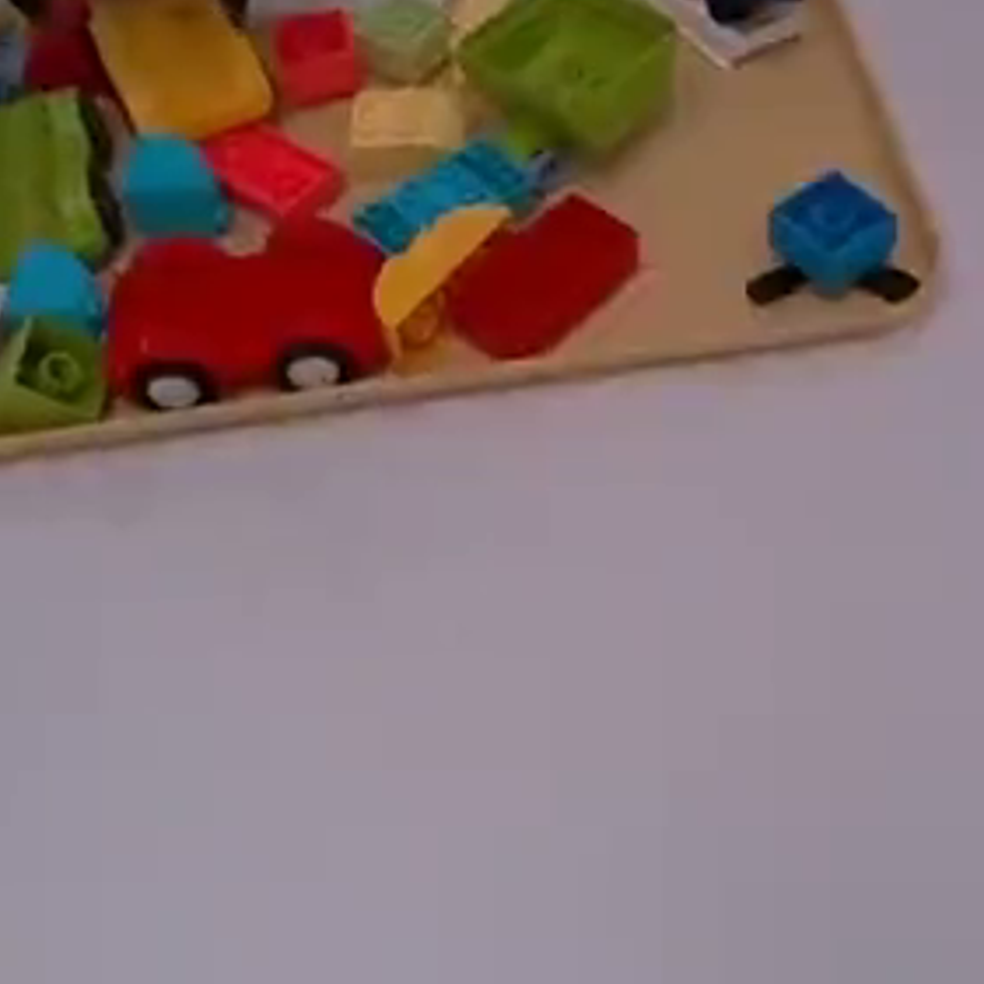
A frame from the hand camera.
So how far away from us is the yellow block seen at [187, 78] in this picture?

About 55.4cm.

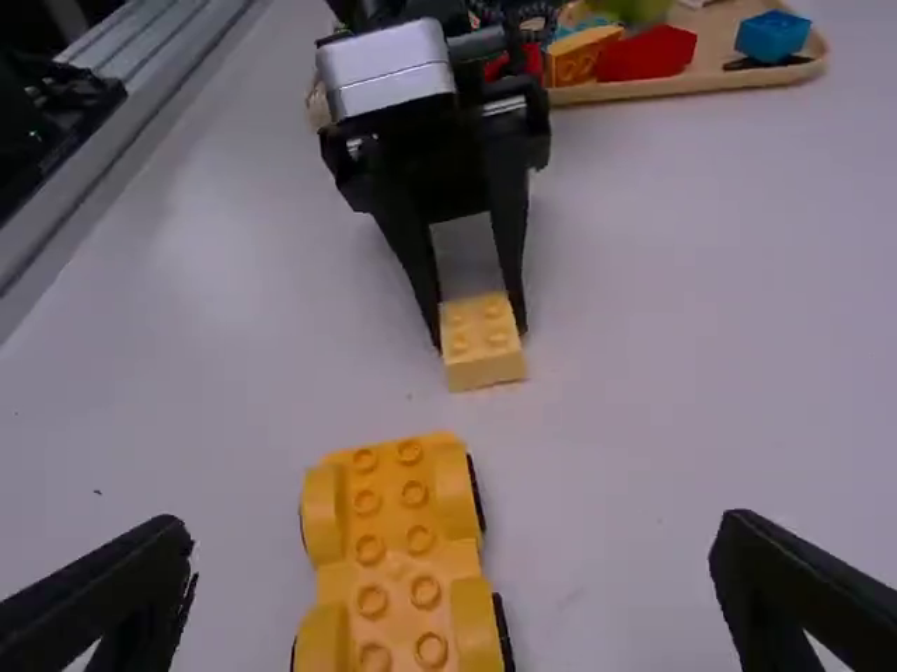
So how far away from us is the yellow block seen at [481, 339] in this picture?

About 22.9cm.

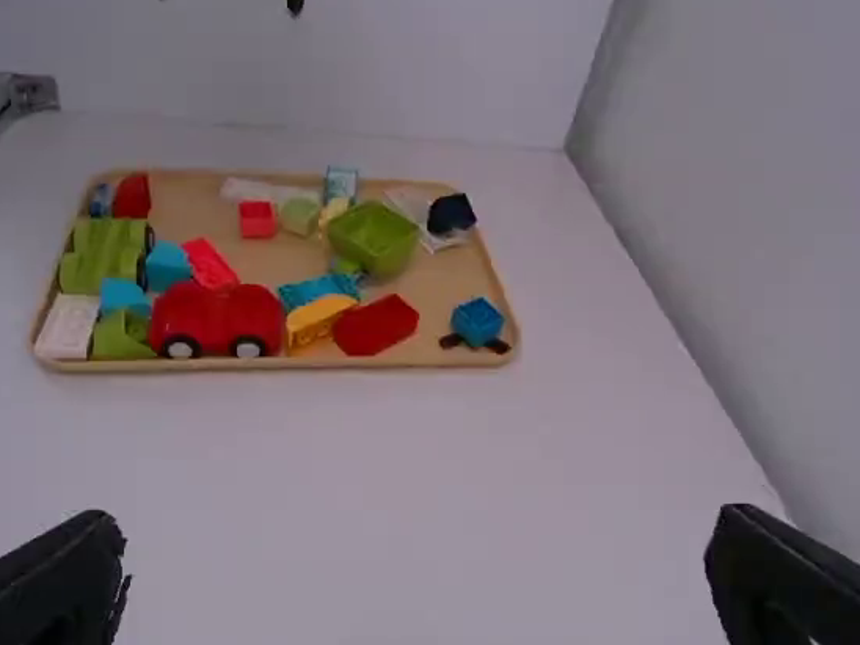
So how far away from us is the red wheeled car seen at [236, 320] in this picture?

About 45.5cm.

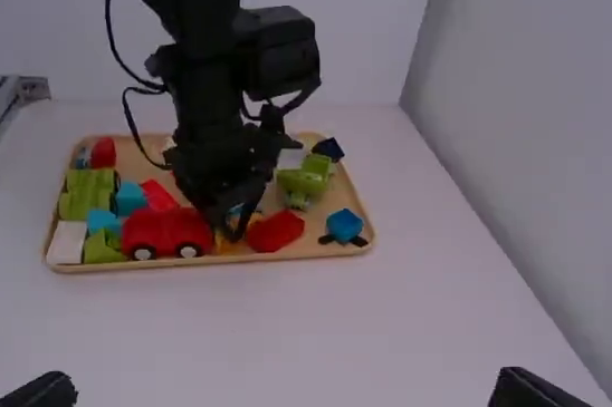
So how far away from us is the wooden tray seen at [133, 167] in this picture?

About 60.3cm.

